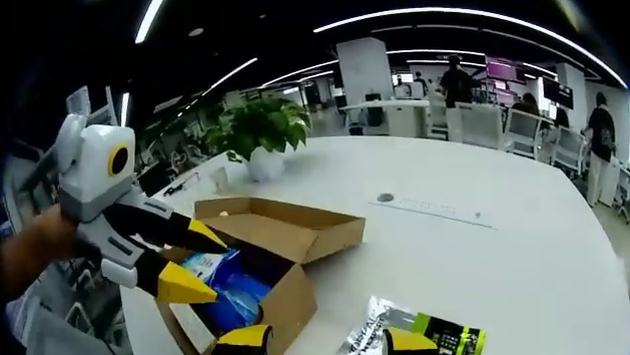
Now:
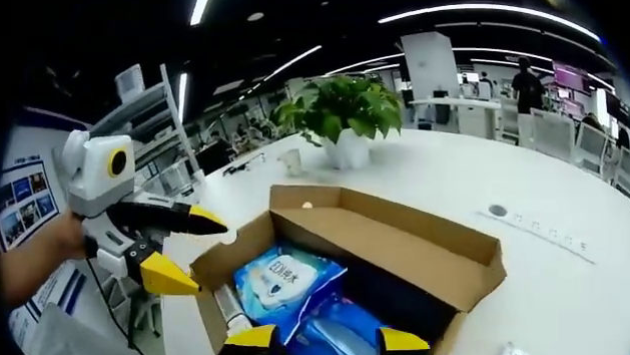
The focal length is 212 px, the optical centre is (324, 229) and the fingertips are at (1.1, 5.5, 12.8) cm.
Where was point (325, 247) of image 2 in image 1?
[231, 241]
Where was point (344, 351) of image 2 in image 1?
[238, 302]
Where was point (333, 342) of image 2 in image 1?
[231, 298]
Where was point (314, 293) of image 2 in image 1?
[217, 269]
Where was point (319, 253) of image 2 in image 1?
[228, 246]
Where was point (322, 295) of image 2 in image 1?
[223, 270]
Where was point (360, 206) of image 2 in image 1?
[264, 210]
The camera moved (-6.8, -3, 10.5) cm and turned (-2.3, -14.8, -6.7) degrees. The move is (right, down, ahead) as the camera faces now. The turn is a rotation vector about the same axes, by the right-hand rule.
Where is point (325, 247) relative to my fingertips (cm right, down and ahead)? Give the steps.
Same point in image 1: (231, 241)
Lens distortion: too large to triangulate
Depth by eye ~ 22.8 cm
Right of the camera = (x - centre x) * depth / focal length = (325 - 324) * 22.8 / 212 = 0.1 cm
Down from the camera = (y - centre y) * depth / focal length = (247 - 229) * 22.8 / 212 = 1.9 cm
From the fingertips = (right, down, depth) - fingertips = (0.1, 1.9, 22.8) - (1.1, 5.5, 12.8) = (-1.0, -3.6, 10.0) cm
Between the fingers? no
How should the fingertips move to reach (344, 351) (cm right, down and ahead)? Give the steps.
Same point in image 1: (238, 302)
Lens distortion: too large to triangulate
Depth by eye ~ 14.4 cm
Right of the camera ~ 1.5 cm
Down from the camera ~ 9.4 cm
From the fingertips = (right, down, depth) - fingertips = (1.5, 9.4, 14.4) - (1.1, 5.5, 12.8) = (0.4, 3.9, 1.6) cm
Between the fingers? no
